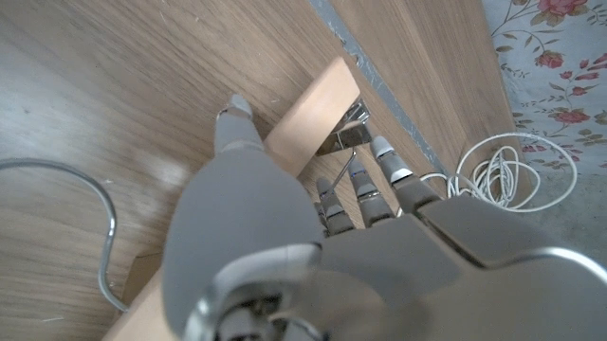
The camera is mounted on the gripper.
camera depth of the point at [463, 133]:
410 mm
the point at [115, 247] z distance from camera:
159 mm
the point at [431, 121] distance from lens:
348 mm
distance the point at [52, 135] to the point at [115, 247]:
79 mm
more distant: the point at [52, 135] or the point at [378, 66]:
the point at [378, 66]
the point at [220, 104] camera depth:
181 mm
